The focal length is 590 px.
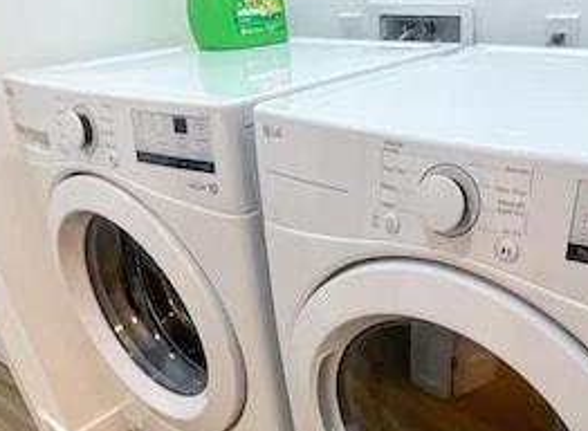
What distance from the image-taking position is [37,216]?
1.34 metres

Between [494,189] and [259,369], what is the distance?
1.78 feet

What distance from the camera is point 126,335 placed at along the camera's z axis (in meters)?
1.29

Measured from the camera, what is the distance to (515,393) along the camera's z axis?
25.2 inches

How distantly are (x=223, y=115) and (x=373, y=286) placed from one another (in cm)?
29

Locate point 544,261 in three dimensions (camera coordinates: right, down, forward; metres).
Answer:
(0.23, 0.04, 0.50)

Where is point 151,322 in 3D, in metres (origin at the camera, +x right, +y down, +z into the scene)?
(-0.29, 0.24, 1.30)

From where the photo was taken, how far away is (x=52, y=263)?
1373 millimetres

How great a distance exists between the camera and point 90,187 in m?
1.04

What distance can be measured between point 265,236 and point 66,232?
56cm

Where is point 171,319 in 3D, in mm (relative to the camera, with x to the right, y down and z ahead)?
(-241, 227, 1266)

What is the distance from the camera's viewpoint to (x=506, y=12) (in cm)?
114

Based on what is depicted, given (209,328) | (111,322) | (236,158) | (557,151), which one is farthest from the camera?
(111,322)

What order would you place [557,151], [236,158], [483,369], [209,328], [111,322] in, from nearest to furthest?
[557,151], [483,369], [236,158], [209,328], [111,322]

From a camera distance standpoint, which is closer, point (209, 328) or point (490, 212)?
point (490, 212)

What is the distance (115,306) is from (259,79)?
62 centimetres

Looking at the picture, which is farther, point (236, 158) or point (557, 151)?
point (236, 158)

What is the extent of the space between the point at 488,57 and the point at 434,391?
55 cm

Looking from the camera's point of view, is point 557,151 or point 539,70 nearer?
point 557,151

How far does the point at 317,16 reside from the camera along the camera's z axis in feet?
4.95

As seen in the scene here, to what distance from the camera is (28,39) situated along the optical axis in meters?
1.29

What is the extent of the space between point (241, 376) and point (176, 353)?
1.13 ft

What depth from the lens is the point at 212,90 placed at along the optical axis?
88 cm
